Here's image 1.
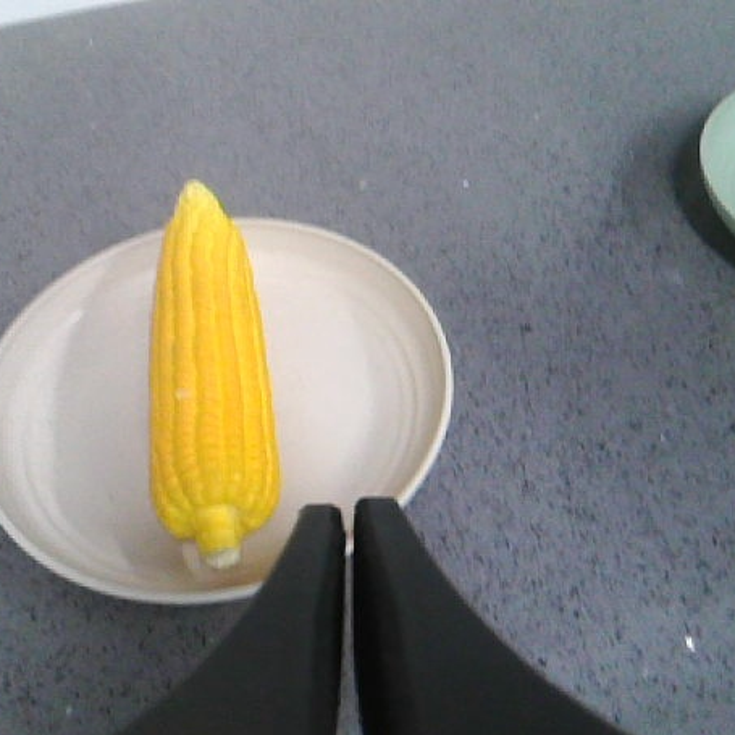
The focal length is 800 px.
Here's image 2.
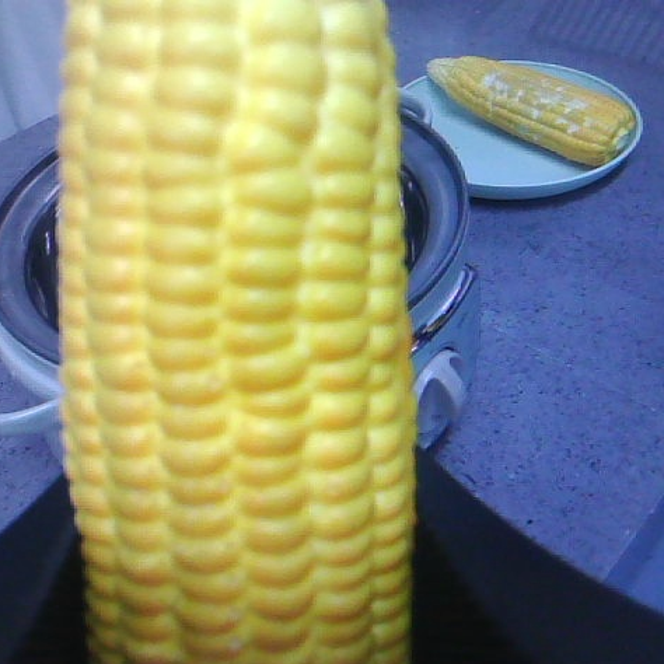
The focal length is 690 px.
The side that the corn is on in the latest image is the right.
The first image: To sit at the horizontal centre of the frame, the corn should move right.
